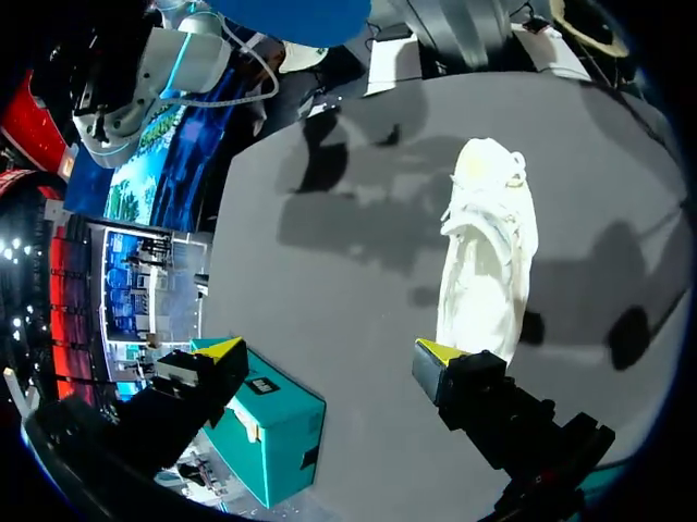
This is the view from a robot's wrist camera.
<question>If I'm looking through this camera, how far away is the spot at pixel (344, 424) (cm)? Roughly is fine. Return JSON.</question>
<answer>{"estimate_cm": 34}</answer>
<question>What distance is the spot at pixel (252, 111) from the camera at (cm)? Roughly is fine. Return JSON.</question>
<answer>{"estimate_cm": 224}</answer>
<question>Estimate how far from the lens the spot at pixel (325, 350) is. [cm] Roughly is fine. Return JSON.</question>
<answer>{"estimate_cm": 38}</answer>
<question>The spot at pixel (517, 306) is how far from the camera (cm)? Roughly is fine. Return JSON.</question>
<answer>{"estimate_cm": 15}</answer>
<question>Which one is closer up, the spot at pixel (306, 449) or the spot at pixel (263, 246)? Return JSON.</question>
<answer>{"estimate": "spot at pixel (306, 449)"}</answer>
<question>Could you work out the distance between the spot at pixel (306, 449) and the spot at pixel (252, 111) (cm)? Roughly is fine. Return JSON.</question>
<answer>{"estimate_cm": 307}</answer>
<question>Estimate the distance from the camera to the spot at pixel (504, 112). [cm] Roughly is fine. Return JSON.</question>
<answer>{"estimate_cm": 22}</answer>
